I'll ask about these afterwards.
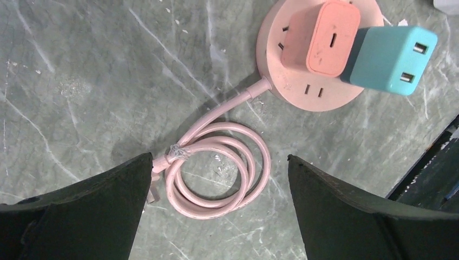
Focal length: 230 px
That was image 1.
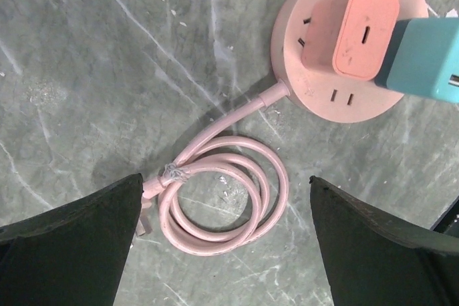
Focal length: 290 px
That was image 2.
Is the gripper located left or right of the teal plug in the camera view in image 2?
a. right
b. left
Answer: b.
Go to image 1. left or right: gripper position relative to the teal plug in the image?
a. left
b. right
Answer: a.
